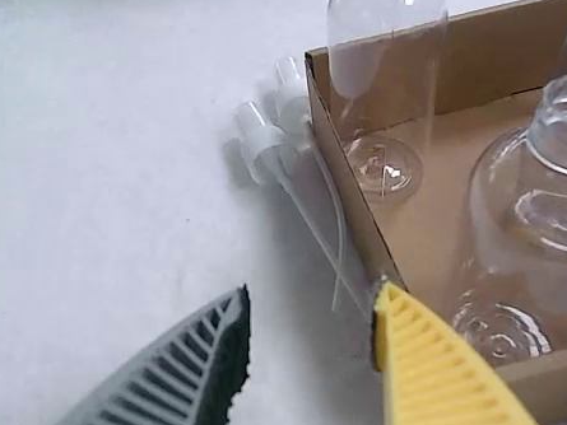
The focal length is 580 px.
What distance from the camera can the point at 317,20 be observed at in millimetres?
291

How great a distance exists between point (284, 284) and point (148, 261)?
0.053m

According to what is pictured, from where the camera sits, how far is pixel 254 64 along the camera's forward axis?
0.274m

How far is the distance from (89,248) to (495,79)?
0.180m

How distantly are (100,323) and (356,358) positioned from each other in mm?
90

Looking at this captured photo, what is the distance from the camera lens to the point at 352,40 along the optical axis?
18.5cm

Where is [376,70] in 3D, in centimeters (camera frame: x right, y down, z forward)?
(3.1, -4.7, 19.2)

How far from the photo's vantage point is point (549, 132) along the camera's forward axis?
0.361 feet

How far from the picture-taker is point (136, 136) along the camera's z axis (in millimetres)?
255

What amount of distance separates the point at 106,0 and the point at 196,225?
0.158 meters

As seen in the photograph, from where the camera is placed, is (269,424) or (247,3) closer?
(269,424)

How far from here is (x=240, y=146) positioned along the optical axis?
247mm

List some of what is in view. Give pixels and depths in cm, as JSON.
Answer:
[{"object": "box wall", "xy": [358, 202], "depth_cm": 19.8}]

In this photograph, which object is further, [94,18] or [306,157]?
[94,18]

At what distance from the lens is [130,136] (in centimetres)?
25.5

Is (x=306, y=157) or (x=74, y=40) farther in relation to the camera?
(x=74, y=40)

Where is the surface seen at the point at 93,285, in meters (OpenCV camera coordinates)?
(-0.070, 0.027, 0.216)

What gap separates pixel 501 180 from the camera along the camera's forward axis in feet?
0.409
